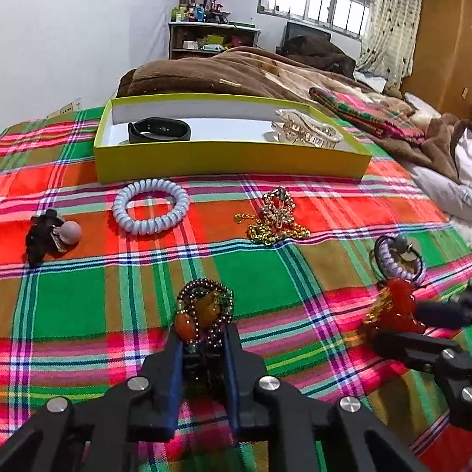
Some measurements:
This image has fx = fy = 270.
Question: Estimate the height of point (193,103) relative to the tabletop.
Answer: Approximately 0.019m.

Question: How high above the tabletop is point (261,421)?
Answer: Approximately 0.044m.

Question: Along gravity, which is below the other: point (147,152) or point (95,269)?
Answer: Point (95,269).

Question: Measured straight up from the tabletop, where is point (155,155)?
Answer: Approximately 0.023m.

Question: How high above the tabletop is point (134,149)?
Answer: Approximately 0.029m.

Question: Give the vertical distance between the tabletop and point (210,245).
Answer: Approximately 0.000m.

